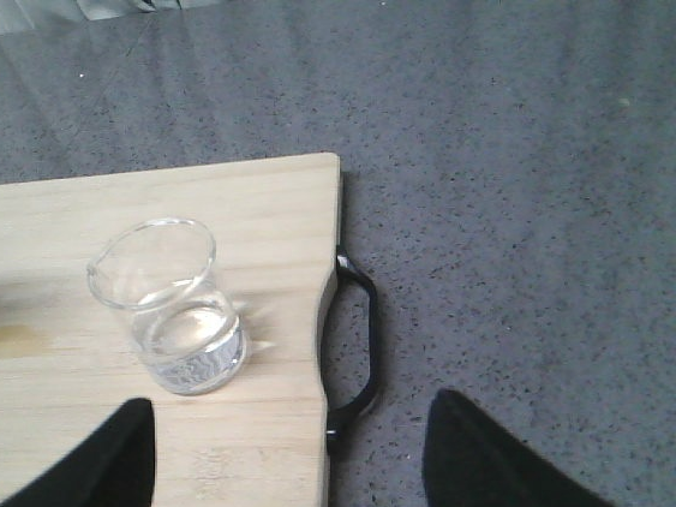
sideways move to the black handle seen at (341, 417) - Right: 1.9 cm
viewer distance to the black handle seen at (341, 417) - 23.3 cm
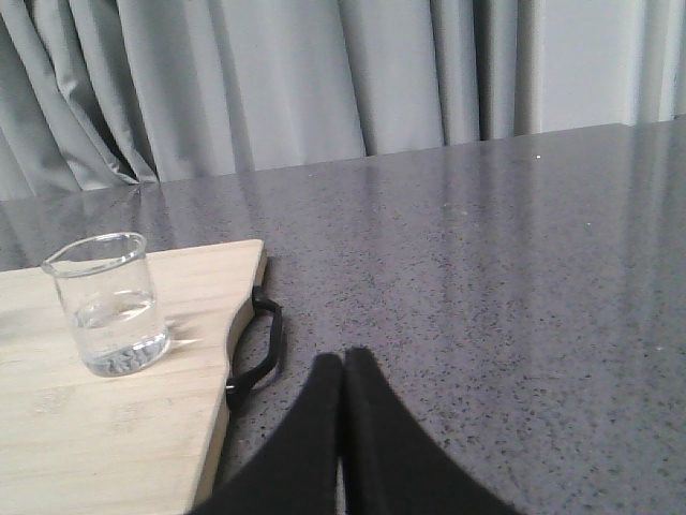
sideways move to the black handle seen at (239, 385) - Left: 5.1 cm
viewer distance to the black handle seen at (239, 385) - 25.8 cm
